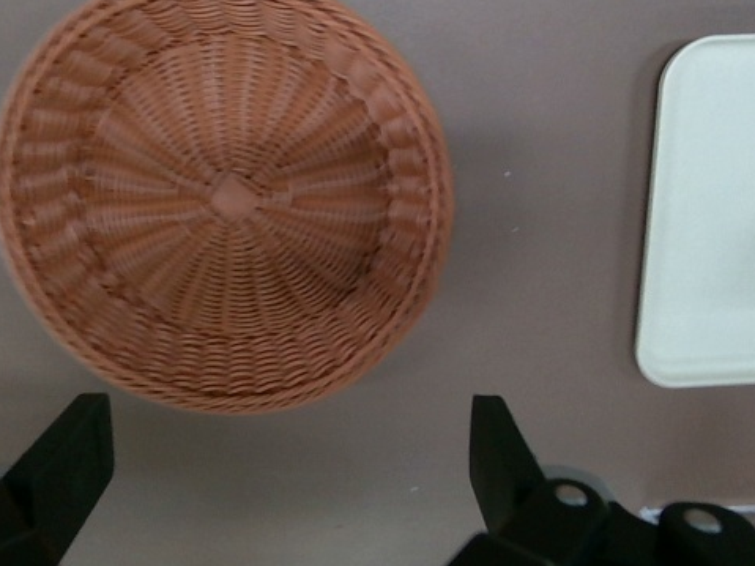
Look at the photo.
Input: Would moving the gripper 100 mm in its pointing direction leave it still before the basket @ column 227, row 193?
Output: yes
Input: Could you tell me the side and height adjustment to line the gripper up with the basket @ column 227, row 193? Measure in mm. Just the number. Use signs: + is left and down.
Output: [+66, -19]
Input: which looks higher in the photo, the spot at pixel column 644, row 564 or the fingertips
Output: the fingertips
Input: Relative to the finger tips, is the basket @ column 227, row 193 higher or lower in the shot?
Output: higher
